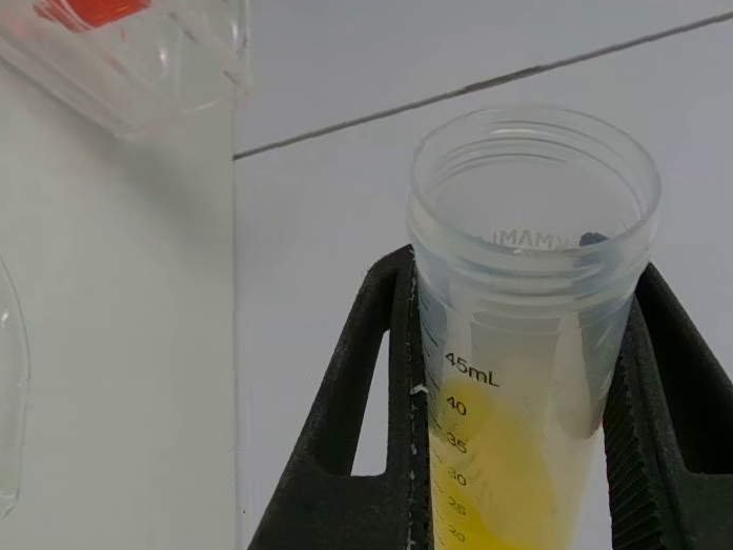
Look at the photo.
How much distance separates the camera from the test tube at (524,349)?
A. 9.7 cm B. 4.8 cm
A
Guess how far point (504,314) is from the lens.
A. 9.5 cm B. 5.4 cm
A
What's the camera depth reading for point (216,211)?
A. 41.1 cm B. 21.0 cm
A
What's the distance to point (2,190) from the camera position?
A. 27.5 cm B. 14.4 cm
A
Give the depth of point (605,545) relative to the camera.
A. 11.1 cm B. 7.0 cm C. 17.7 cm D. 28.1 cm
D
Which is the far one, point (520,362) or point (54,421)?
A. point (520,362) B. point (54,421)
B
what depth is point (210,488) at
A. 34.4 cm B. 19.3 cm C. 61.3 cm D. 109.2 cm
A
